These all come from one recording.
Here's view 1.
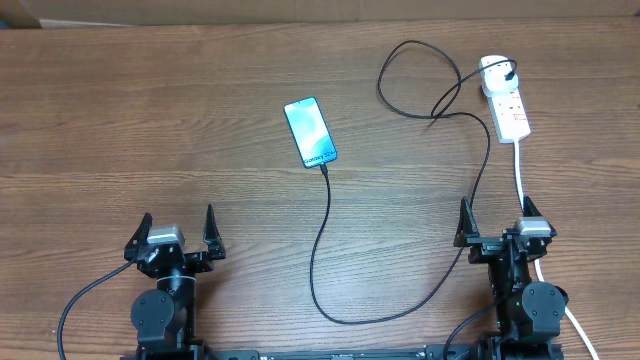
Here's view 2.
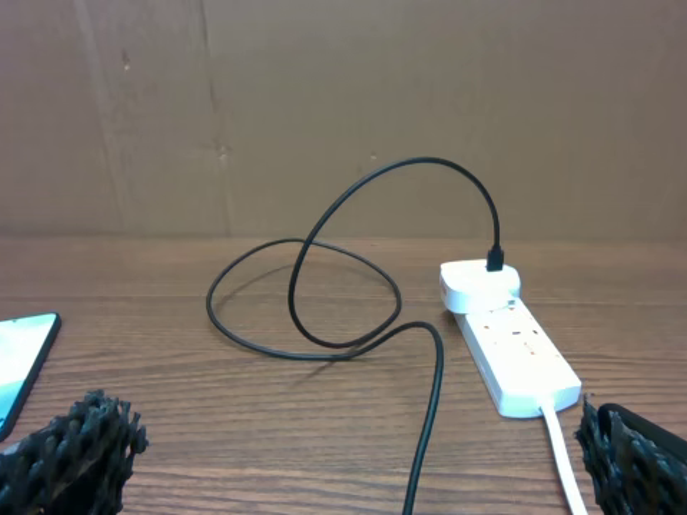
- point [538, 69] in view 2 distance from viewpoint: 20.7 in
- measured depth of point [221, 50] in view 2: 21.4 in
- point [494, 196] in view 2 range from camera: 23.5 in
